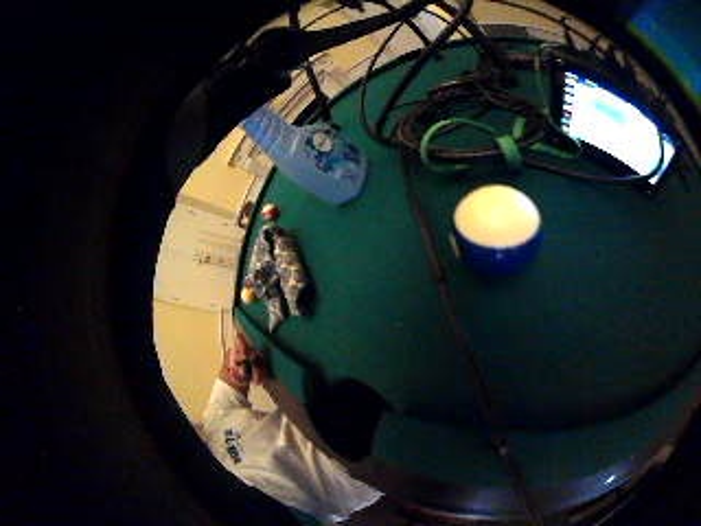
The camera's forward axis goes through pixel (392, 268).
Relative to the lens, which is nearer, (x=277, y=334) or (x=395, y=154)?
(x=395, y=154)

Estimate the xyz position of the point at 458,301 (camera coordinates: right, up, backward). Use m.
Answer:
(0.054, -0.026, -0.129)

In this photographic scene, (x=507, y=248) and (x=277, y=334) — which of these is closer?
(x=507, y=248)

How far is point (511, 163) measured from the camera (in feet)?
0.318

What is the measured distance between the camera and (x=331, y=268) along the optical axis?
0.751 ft

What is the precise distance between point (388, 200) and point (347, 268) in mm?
101

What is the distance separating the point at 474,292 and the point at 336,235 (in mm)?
201

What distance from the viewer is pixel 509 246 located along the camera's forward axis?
71 mm

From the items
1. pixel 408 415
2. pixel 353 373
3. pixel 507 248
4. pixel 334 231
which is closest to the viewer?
pixel 507 248

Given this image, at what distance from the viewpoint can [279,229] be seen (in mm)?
286

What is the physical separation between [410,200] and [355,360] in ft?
0.626

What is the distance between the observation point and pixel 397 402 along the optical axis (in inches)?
5.33

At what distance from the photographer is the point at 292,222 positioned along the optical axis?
1.202 feet

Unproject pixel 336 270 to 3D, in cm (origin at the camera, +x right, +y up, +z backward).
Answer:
(-7.7, -0.2, -22.2)

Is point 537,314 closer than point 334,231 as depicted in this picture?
Yes

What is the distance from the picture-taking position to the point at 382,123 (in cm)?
24.4

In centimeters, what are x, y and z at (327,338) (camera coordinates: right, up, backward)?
(-8.9, -9.6, -20.8)

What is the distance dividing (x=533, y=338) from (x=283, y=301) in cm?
36.9

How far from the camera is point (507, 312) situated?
0.347 ft

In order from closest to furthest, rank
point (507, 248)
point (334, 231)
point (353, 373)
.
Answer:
point (507, 248) → point (353, 373) → point (334, 231)

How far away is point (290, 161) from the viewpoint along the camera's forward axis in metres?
0.150

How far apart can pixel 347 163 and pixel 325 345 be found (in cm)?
25.2

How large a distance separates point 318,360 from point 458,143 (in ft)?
1.131
